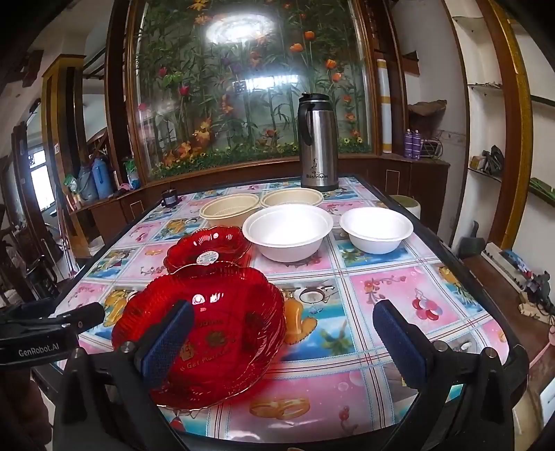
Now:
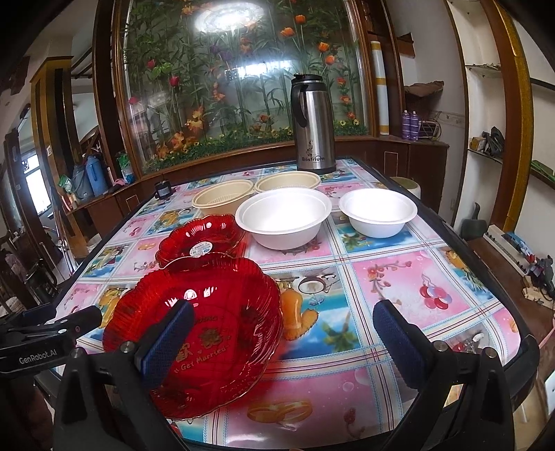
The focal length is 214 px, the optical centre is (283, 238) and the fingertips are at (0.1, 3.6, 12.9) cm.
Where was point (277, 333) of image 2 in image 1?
[280, 337]
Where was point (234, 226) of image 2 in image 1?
[240, 237]
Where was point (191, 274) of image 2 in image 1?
[199, 280]
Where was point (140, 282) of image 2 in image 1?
[149, 285]
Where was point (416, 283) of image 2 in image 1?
[410, 296]
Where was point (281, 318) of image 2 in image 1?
[284, 323]
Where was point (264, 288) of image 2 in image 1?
[269, 296]
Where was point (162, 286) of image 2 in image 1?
[169, 290]
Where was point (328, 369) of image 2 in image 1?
[325, 371]
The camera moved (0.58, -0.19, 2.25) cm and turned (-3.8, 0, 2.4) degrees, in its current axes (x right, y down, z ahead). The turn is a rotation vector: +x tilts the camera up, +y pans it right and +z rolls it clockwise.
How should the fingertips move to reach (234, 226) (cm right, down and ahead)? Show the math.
Match in image 1: (240, 237)
Lens distortion: small
Corrected for the turn = (240, 237) rotated by (3.8, 0, -2.4) degrees = (240, 225)
Shift in x = 240 - 234 = 6 px, too small to triangulate
Estimated depth ≈ 37.5 cm
Right of the camera ≈ -8.7 cm
Down from the camera ≈ -2.3 cm
From the fingertips = (right, down, depth) - fingertips = (-8.7, -2.3, 37.5) - (0.1, 3.6, 12.9) = (-8.8, -5.9, 24.6) cm
Would the fingertips close on that exact spot? no
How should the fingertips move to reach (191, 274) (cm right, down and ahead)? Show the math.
Match in image 1: (199, 280)
Lens distortion: too large to triangulate
Estimated depth ≈ 27.5 cm
Right of the camera ≈ -12.7 cm
Down from the camera ≈ 5.0 cm
From the fingertips = (right, down, depth) - fingertips = (-12.7, 5.0, 27.5) - (0.1, 3.6, 12.9) = (-12.8, 1.4, 14.6) cm
Would the fingertips close on that exact spot? no
